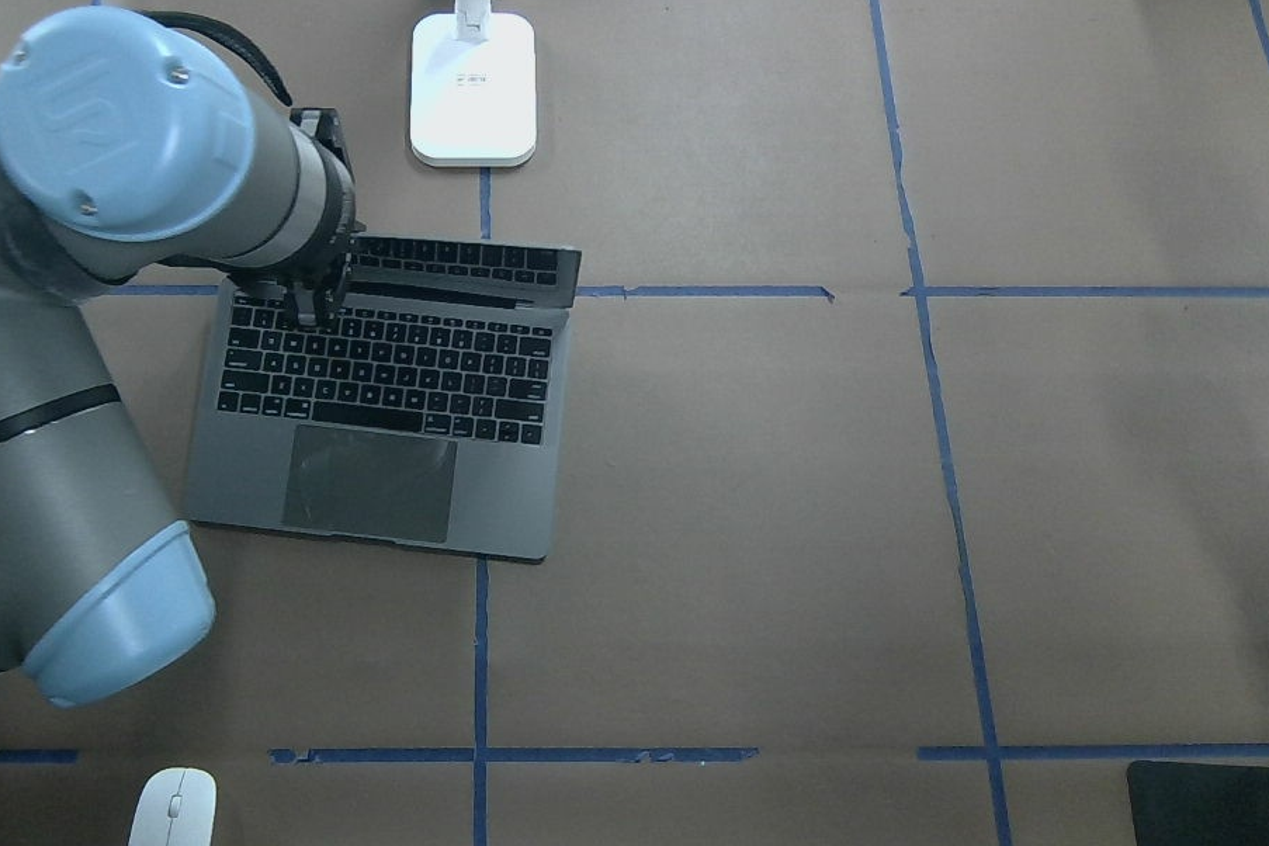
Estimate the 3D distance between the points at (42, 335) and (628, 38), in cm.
77.5
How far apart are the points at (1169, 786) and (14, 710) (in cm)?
89.4
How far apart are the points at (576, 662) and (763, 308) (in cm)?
36.0
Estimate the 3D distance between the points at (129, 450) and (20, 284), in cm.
7.5
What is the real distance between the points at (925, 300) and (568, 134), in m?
0.369
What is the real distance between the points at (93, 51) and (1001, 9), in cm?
99.9
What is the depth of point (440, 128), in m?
0.934
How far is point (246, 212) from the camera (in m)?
0.391
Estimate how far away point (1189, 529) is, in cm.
82.3
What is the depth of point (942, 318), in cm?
89.4
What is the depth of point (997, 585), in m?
0.807
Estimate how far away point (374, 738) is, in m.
0.762
